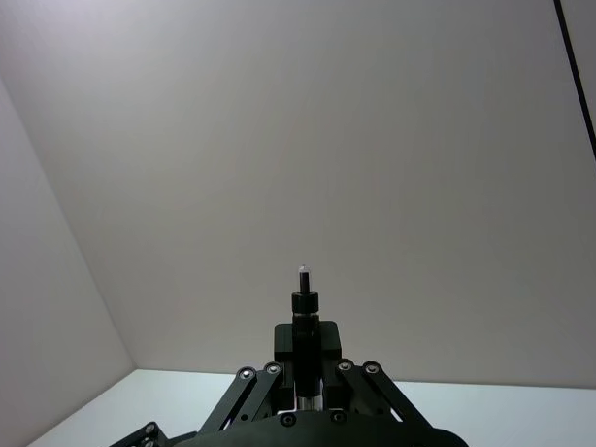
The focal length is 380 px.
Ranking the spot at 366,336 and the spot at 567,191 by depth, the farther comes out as the spot at 366,336.
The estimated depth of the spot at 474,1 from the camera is 34.4 cm.
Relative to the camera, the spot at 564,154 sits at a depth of 34.7 cm.
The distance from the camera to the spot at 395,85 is 40.8 cm.
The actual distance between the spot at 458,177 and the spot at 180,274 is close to 52.4 cm.
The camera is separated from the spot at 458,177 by 40.5 cm.
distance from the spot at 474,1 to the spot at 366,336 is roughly 42.0 cm
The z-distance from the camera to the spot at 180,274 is 72.0 cm.
